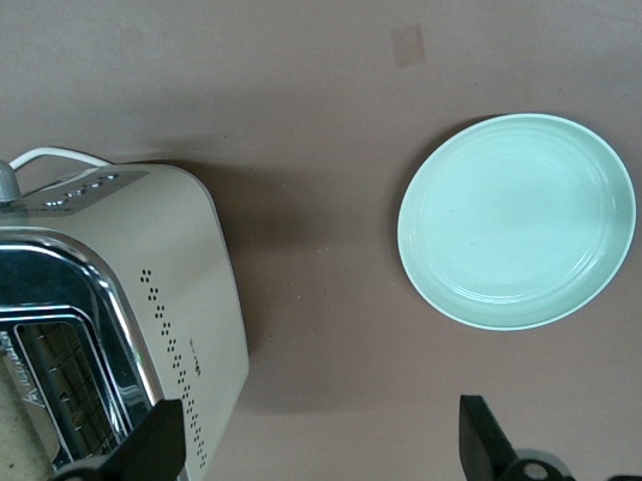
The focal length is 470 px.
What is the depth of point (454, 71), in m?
0.372
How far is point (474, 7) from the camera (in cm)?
35.5
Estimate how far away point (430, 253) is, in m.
0.421
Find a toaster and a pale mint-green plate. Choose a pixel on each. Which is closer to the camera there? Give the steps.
Toaster: at (101, 283), depth ≈ 25.8 cm
Pale mint-green plate: at (516, 217), depth ≈ 40.9 cm
Depths: 25.8 < 40.9
Closer to the camera: toaster
